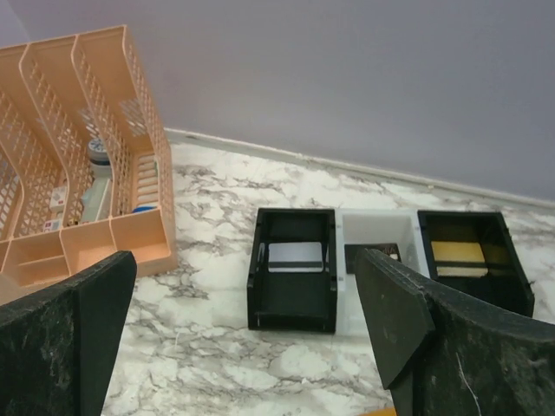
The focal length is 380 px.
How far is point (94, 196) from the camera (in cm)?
67.4
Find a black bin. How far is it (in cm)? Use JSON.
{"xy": [291, 276], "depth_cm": 59.7}
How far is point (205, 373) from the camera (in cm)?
51.7
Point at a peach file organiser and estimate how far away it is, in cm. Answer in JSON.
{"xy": [29, 133], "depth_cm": 70.9}
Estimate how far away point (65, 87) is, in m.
0.668
